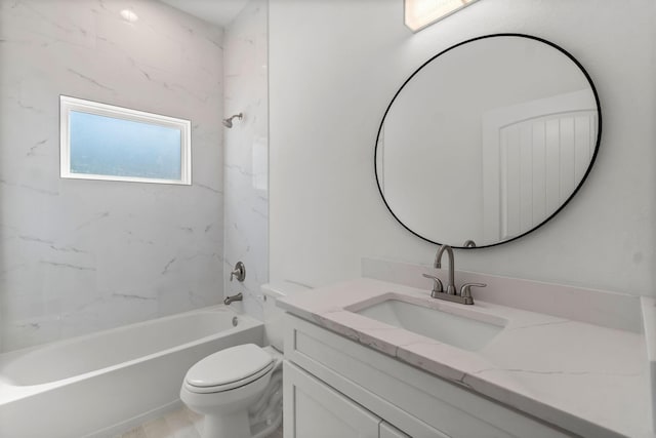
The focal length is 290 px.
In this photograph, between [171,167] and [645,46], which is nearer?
[645,46]

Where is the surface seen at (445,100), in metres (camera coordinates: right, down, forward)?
(0.48, -0.49, 1.18)

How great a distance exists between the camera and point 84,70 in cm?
206

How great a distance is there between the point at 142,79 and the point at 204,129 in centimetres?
56

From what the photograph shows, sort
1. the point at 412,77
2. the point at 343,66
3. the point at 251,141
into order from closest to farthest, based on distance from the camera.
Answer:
the point at 412,77
the point at 343,66
the point at 251,141

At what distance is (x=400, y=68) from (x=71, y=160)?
7.56ft

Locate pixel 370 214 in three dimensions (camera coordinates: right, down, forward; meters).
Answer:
(0.21, -0.02, 1.46)

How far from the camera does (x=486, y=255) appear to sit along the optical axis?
108 cm

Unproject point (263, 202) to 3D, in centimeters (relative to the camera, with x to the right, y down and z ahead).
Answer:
(-49, -13, 223)

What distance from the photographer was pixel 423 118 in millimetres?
1253

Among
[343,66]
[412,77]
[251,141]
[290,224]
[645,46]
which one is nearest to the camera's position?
[645,46]

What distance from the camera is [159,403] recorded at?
175 centimetres

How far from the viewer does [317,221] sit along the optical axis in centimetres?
176

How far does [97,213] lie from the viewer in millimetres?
2135

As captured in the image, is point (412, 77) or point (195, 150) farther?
point (195, 150)

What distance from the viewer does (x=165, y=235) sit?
243cm

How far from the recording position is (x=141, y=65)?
2.30 metres

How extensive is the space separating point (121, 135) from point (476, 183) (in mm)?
2573

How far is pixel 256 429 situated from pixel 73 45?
2.78m

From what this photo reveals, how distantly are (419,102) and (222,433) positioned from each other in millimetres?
1819

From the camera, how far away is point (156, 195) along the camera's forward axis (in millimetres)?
2391

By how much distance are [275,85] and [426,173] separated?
141cm
